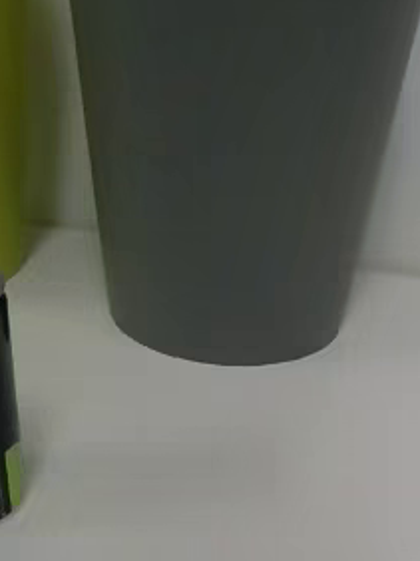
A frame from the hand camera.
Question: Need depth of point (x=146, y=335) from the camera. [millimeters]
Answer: Around 482 mm.

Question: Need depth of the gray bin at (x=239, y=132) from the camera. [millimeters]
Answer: Around 404 mm.

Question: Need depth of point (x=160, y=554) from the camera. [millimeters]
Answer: Around 318 mm.

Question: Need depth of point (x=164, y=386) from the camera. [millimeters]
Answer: Around 443 mm.

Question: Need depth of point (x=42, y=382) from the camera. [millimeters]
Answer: Around 440 mm.

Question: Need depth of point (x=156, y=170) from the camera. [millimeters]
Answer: Around 426 mm.

